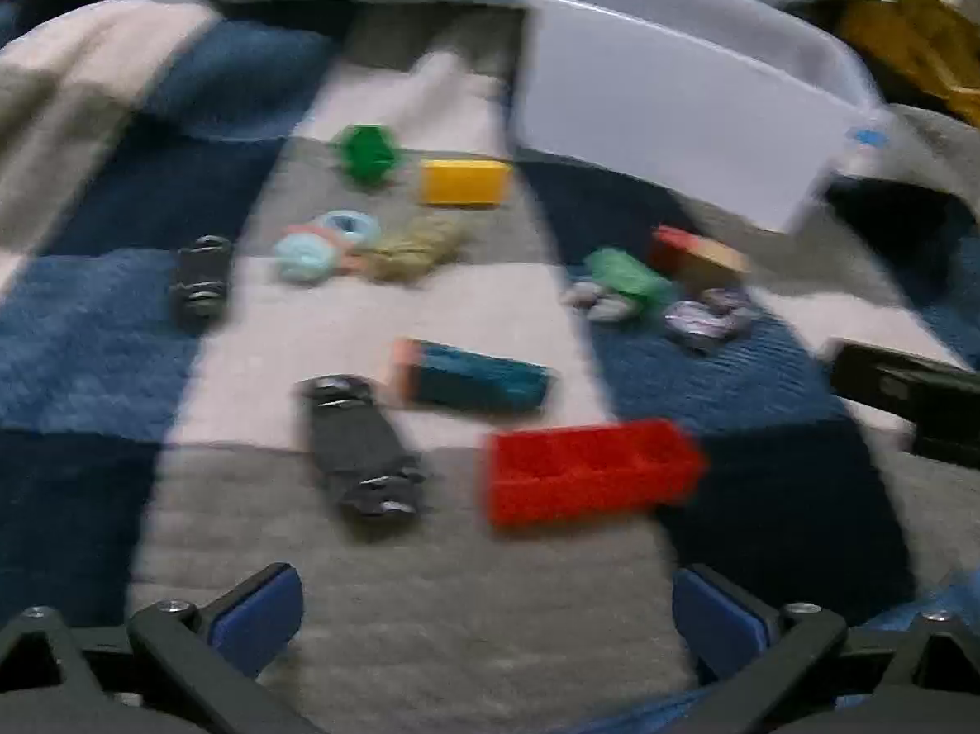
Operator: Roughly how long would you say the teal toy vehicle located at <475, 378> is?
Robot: 5.8 centimetres.
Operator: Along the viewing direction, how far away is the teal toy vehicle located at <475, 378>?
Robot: 23.4 centimetres.
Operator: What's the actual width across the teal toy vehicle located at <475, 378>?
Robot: 2.2 centimetres.
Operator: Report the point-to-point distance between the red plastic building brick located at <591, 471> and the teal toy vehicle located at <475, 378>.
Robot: 5.7 centimetres.
